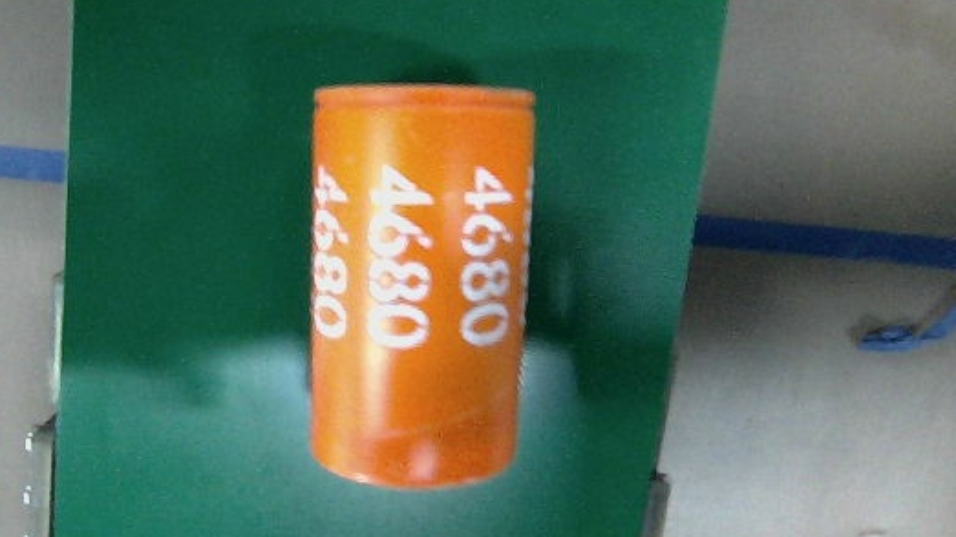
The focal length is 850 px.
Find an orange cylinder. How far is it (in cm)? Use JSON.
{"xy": [419, 165], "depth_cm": 15.9}
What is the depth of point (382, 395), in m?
0.17
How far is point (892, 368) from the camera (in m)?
0.29
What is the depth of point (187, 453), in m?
0.21
